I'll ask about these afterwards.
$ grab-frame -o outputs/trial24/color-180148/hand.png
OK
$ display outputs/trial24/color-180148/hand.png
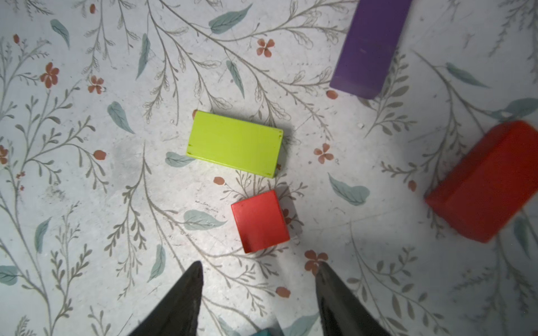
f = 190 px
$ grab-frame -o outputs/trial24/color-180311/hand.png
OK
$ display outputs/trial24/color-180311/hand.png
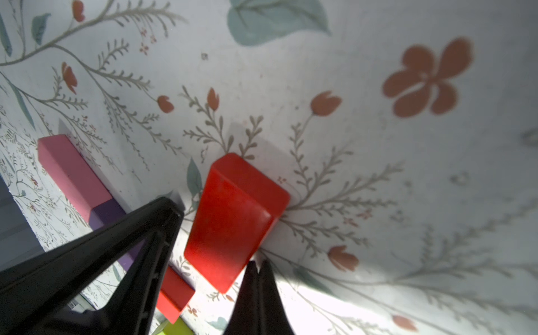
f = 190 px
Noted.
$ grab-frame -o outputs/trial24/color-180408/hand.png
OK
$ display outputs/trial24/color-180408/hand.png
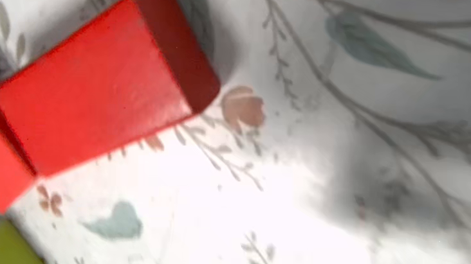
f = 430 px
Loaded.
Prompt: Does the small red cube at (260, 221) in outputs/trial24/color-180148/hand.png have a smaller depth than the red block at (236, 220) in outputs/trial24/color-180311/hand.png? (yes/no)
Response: no

